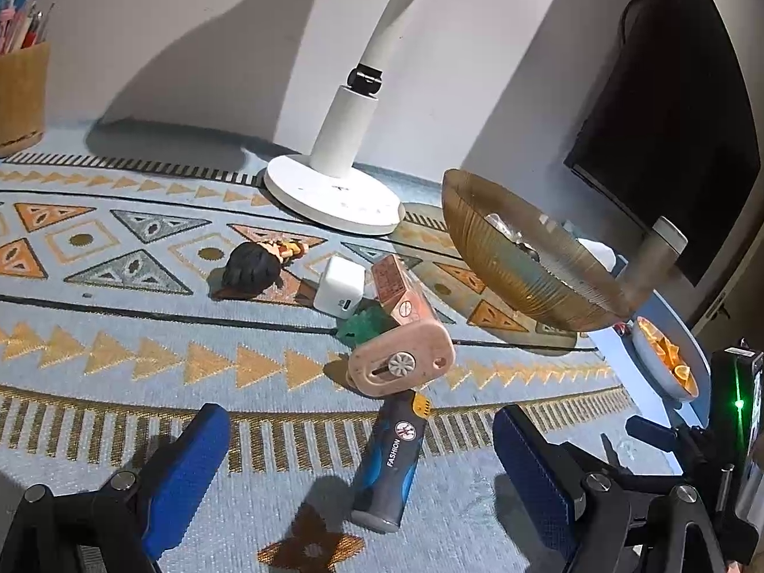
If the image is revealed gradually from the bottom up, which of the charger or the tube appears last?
the charger

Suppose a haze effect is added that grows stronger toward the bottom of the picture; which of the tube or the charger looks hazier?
the tube

